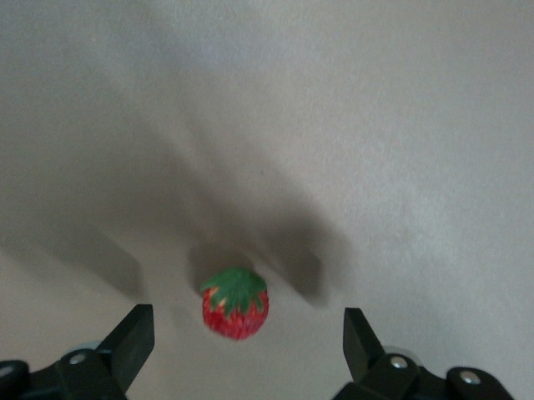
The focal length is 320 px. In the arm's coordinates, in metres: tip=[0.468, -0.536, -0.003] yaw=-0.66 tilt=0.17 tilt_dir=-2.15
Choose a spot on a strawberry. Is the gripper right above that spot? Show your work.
Strawberry: at (236, 299)
Spot straight below the gripper: (249, 322)
Offset right in the picture ≈ -0.003 m
Offset up in the picture ≈ 0.027 m
Picture right, in the arm's axes = (cos(yaw), sin(yaw)) = (cos(-0.66), sin(-0.66)) = (0.790, -0.613)
Picture up, in the arm's axes = (-sin(yaw), cos(yaw)) = (0.613, 0.790)
Move = offset right × picture right + offset up × picture up = -0.003 × (0.790, -0.613) + 0.027 × (0.613, 0.790) = (0.014, 0.023) m
Target = tip + move = (0.468, -0.536) + (0.014, 0.023) = (0.482, -0.513) m
Distance to move = √(0.014² + 0.023²) = 0.027 m
Lined up (within 0.02 m)? 0.027 ≥ 0.02, so no
